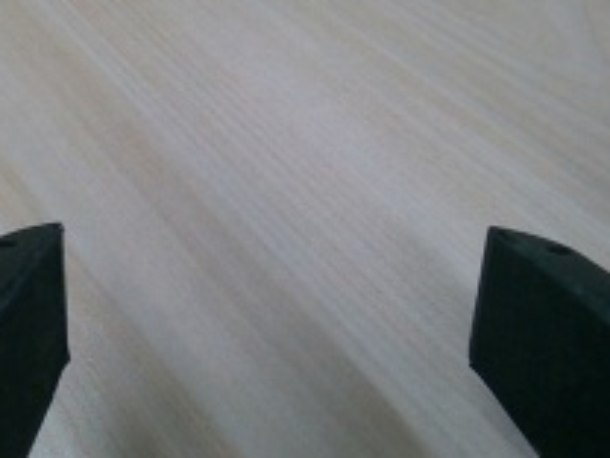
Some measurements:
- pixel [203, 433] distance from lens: 4.6in
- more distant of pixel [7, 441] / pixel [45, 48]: pixel [45, 48]
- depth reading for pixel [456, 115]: 6.3in
